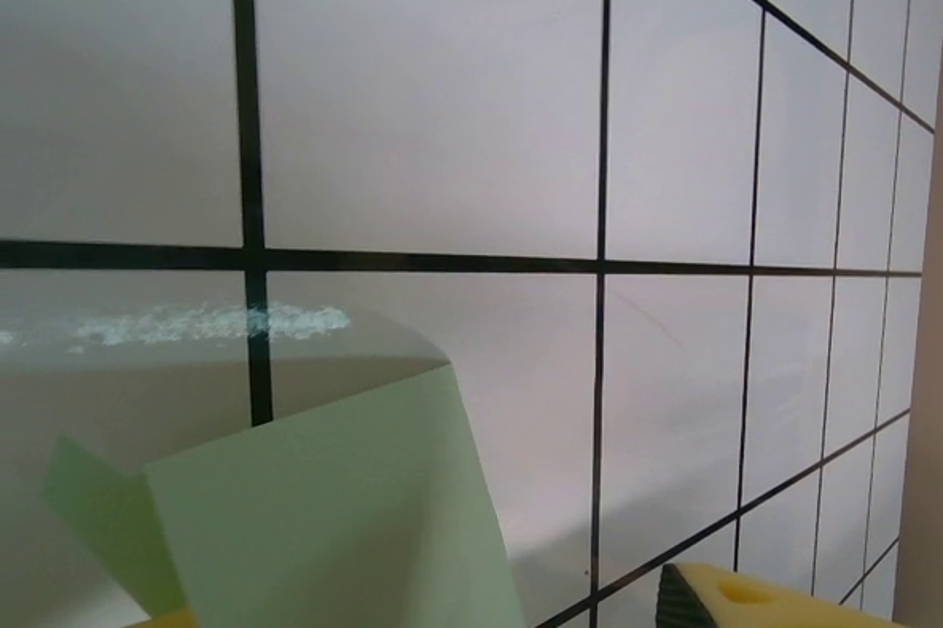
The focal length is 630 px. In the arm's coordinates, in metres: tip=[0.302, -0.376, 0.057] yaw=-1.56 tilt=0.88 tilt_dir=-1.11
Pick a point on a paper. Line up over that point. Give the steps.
Paper: at (104, 504)
Where the gripper would land: (341, 514)
Offset right in the image ~ -0.040 m
Offset up in the image ~ 0.011 m
Image right, in the arm's axes = (cos(yaw), sin(yaw)) = (cos(-1.56), sin(-1.56)) = (0.011, -1.000)
Image up, in the arm's axes = (-sin(yaw), cos(yaw)) = (1.000, 0.011)
Move = offset right * image right + offset up * image up = -0.040 * (0.011, -1.000) + 0.011 * (1.000, 0.011) = (0.011, 0.040) m
Target = tip + move = (0.302, -0.376) + (0.011, 0.040) = (0.313, -0.336) m
Distance to move = sqrt(0.011**2 + 0.040**2) = 0.041 m
Lined up before moving (within 0.02 m)? 0.041 >= 0.02, so no
